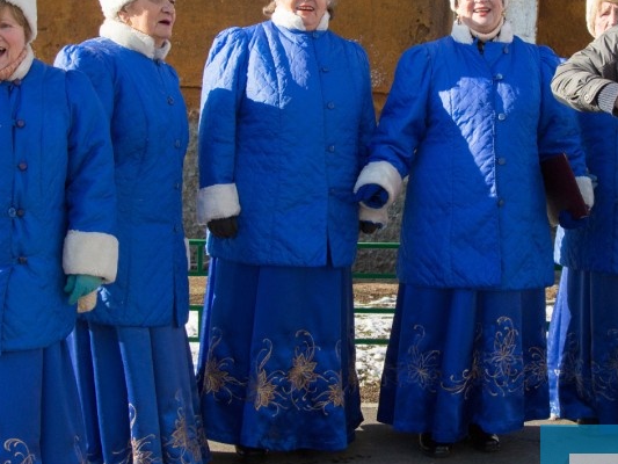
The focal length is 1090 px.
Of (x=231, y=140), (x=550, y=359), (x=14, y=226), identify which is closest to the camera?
(x=14, y=226)

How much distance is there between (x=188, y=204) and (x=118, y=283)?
15.1 ft

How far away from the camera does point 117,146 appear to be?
4034 millimetres

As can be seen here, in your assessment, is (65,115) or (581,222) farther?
(581,222)

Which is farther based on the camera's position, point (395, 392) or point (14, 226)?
point (395, 392)

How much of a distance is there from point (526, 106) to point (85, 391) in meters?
2.15

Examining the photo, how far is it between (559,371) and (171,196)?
6.98 ft

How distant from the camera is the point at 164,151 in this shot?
13.6ft

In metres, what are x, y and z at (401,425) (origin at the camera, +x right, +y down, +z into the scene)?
(0.40, 0.84, 4.77)

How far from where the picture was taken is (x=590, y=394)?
16.5 feet

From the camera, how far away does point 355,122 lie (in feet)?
15.2

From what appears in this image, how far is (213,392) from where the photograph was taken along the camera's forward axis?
4.64m

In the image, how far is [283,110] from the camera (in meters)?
4.47

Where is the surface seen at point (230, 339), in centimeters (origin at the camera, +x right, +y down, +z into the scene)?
(-33, 45, 463)

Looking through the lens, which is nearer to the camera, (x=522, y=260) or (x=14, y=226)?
(x=14, y=226)

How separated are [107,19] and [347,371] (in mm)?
1804

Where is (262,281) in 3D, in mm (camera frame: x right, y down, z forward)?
(-191, 204, 4562)

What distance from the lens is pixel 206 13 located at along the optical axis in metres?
8.43

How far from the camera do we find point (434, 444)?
4718mm

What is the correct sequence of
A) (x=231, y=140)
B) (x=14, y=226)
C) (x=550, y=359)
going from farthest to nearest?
(x=550, y=359), (x=231, y=140), (x=14, y=226)

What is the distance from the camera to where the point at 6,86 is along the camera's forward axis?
350 cm

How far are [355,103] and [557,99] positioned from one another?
0.86 meters

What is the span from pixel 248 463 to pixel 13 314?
152 cm
